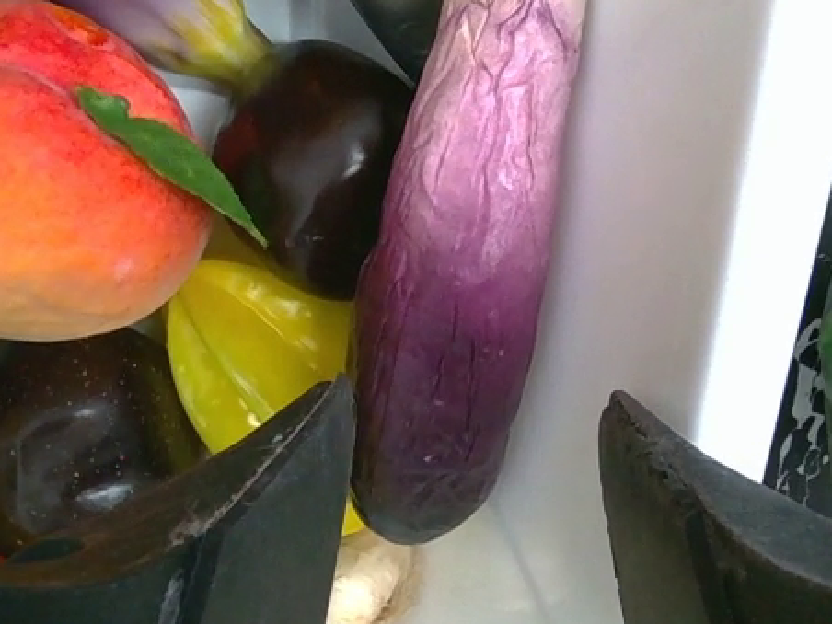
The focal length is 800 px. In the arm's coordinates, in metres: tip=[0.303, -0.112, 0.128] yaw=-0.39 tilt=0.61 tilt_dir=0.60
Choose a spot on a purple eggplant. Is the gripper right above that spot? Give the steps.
Purple eggplant: at (450, 289)
Going straight down, the gripper lands at: (436, 353)
Offset right in the picture ~ 0.002 m
Offset up in the picture ~ 0.015 m
Picture right, in the arm's axes = (cos(yaw), sin(yaw)) = (cos(-0.39), sin(-0.39)) = (0.925, -0.380)
Picture up, in the arm's axes = (-sin(yaw), cos(yaw)) = (0.380, 0.925)
Move = offset right * picture right + offset up * picture up = 0.002 * (0.925, -0.380) + 0.015 * (0.380, 0.925) = (0.008, 0.013) m
Goal = tip + move = (0.303, -0.112) + (0.008, 0.013) = (0.311, -0.099) m
Length of the move = sqrt(0.008**2 + 0.013**2) = 0.015 m
Lined up (within 0.02 m)? 0.015 < 0.02, so yes
